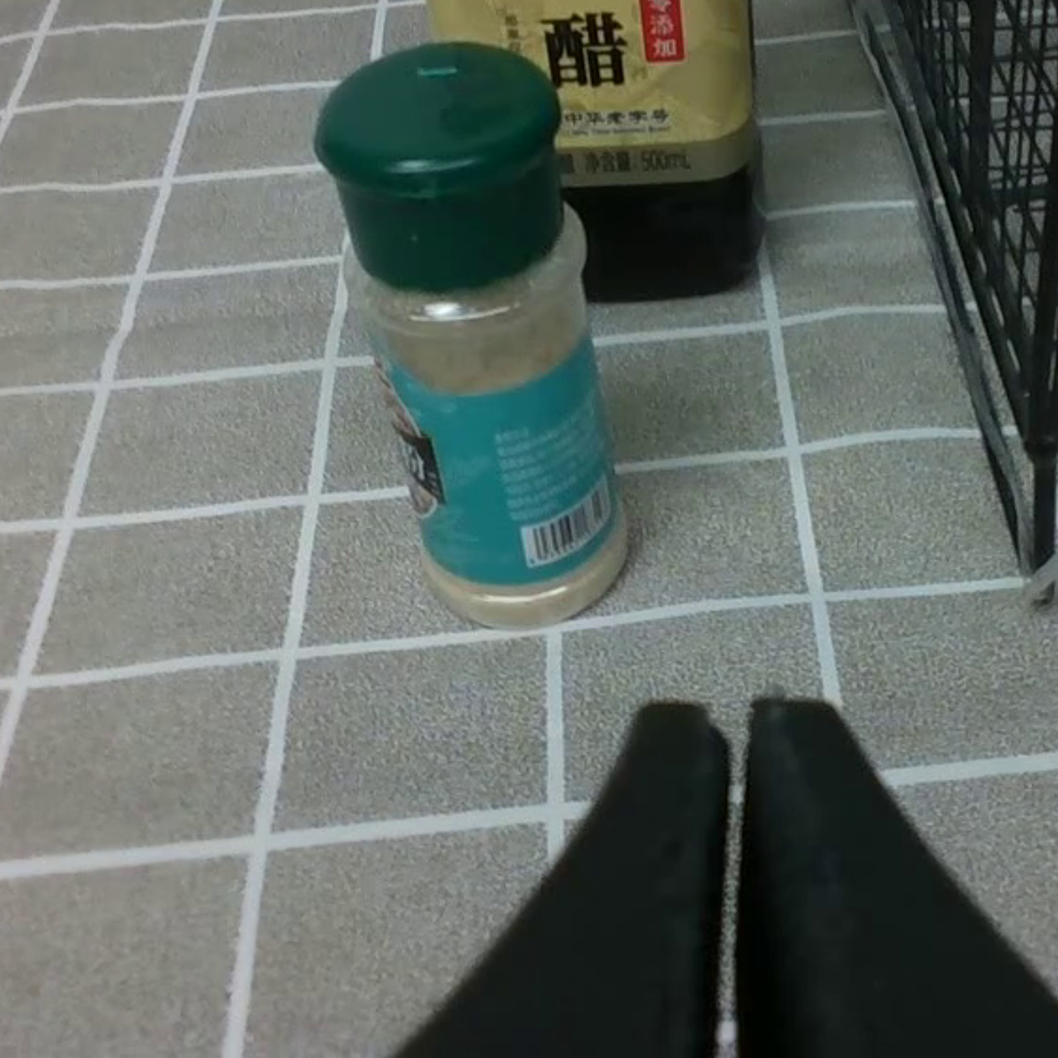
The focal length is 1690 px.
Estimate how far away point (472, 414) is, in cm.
26.6
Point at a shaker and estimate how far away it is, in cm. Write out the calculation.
Pixel: (476, 342)
Opposite edges: (376, 361), (586, 309)
Span in pixels = sqrt((586 - 376)**2 + (361 - 309)**2) = 216 px
Actual span ~ 3.4 cm
Distance from the camera = focal length * actual span / span in pixels = 1690 * 3.4 / 216 = 26.6 cm
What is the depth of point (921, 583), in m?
0.303
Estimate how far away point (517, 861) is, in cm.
26.7
